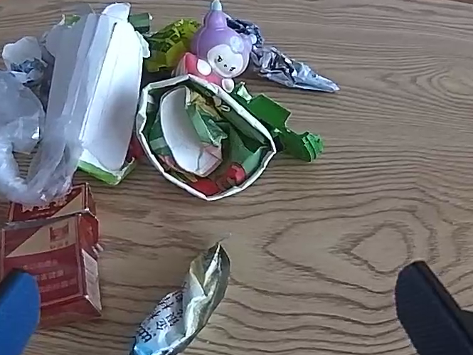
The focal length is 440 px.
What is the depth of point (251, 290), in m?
0.244
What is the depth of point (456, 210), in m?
0.275
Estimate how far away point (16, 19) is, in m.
0.503
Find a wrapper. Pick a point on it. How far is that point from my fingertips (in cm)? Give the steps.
Where the fingertips would meet: at (221, 271), depth ≈ 12.9 cm
Wrapper: at (181, 311), depth ≈ 22.1 cm
Ahead = object depth − fingertip depth = 22.1 − 12.9 = 9.2 cm
Right of the fingertips ≈ -2.0 cm
Down from the fingertips ≈ 4.9 cm
Total distance = √(ahead² + right² + down²) = √(9.2² + (-2.0)² + 4.9²) = 10.6 cm
